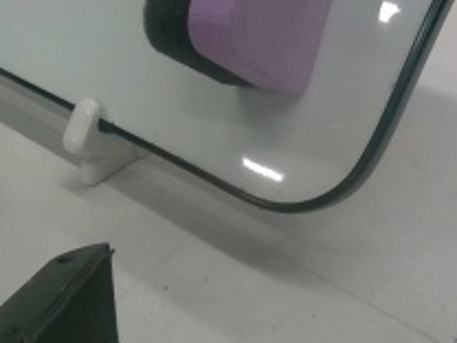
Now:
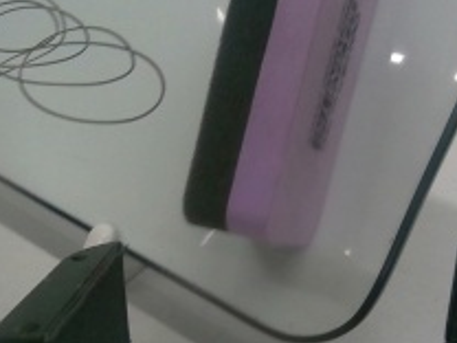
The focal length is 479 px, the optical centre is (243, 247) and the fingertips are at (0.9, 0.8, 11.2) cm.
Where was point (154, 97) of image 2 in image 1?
out of view
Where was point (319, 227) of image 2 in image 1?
[311, 80]
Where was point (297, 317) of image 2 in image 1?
[286, 182]
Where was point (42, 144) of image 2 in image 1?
[29, 24]
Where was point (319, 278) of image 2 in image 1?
[311, 138]
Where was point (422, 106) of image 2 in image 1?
out of view
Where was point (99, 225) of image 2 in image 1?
[83, 101]
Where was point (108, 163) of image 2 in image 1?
[92, 36]
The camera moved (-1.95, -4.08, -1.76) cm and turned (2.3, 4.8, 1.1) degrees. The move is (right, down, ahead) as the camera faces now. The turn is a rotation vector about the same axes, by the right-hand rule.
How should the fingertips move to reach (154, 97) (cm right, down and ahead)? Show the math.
In image 1: out of view, so can't triangulate
Estimated depth ≈ 20.0 cm
Right of the camera = (x - centre x) * depth / focal length = (154 - 243) * 20.0 / 479 = -3.7 cm
Down from the camera = (y - centre y) * depth / focal length = (97 - 247) * 20.0 / 479 = -6.3 cm
Offset = (right, down, depth) - fingertips = (-3.7, -6.3, 20.0) - (0.9, 0.8, 11.2) = (-4.6, -7.1, 8.8) cm
Between the fingers? no
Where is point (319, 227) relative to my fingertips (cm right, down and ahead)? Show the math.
In image 1: (311, 80)
Lens distortion: small
Without the rotation = (311, 80) rotated by (-2.3, -4.8, -1.1) degrees = (267, 102)
Parallax in y = 102 - 227 = -125 px
Pixels from centre = 102 - 247 = -145 px
Depth = (focal length * move down - pixels from centre * move ahead) / parallax = (479 * (-4.08) - (-145) * (-1.76)) / (-125) = (-1954.32 - 255.2) / (-125) = -2209.52 / (-125) = 17.7 cm
Right of the camera = (x - centre x) * depth / focal length = (319 - 243) * 17.7 / 479 = 2.8 cm
Down from the camera = (y - centre y) * depth / focal length = (227 - 247) * 17.7 / 479 = -0.7 cm
Offset = (right, down, depth) - fingertips = (2.8, -0.7, 17.7) - (0.9, 0.8, 11.2) = (1.9, -1.5, 6.5) cm
Between the fingers? no
